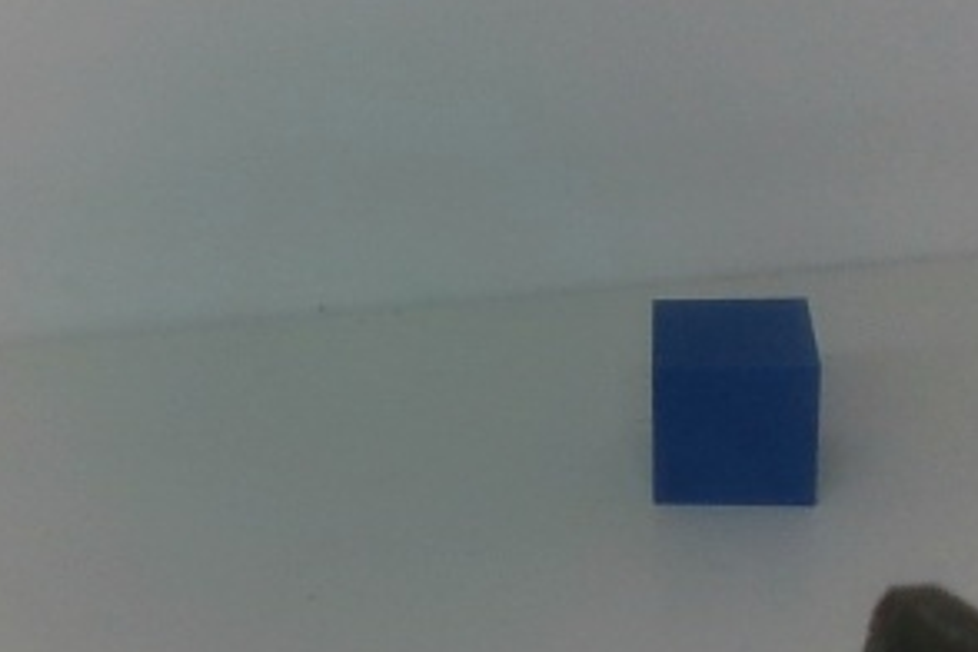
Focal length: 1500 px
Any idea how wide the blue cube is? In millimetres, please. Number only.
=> 50
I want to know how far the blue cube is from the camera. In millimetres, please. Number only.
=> 471
